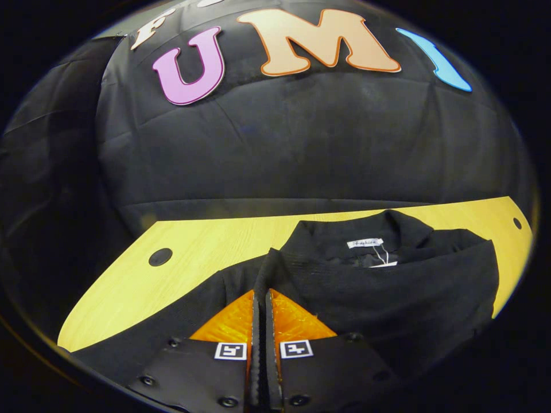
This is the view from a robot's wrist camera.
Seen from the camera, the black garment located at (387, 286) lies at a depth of 6.4 inches.
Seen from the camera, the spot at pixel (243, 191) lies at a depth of 20.2 inches.
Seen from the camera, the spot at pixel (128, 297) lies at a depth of 7.0 inches.
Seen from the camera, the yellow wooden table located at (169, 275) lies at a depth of 9.0 inches.
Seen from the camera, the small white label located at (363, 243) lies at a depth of 9.5 inches.
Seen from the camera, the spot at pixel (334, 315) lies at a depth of 5.6 inches.
